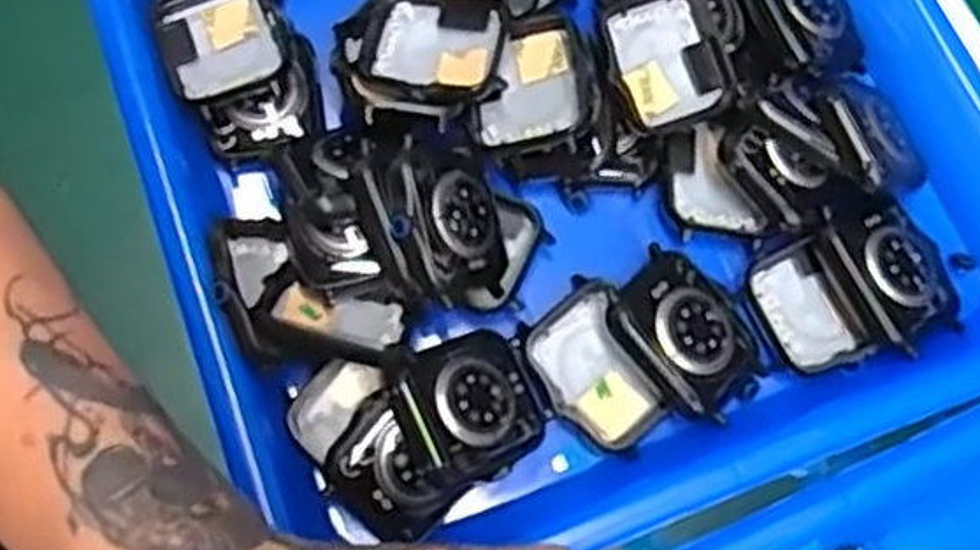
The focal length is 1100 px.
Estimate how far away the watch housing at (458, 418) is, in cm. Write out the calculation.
Edges: (438, 344), (492, 479)
Actual size: about 4.1 cm
Size in pixels = sqrt((492 - 438)^2 + (479 - 344)^2) = 145 px
Depth = focal length * actual size / size in pixels = 1100 * 4.1 / 145 = 31.1 cm
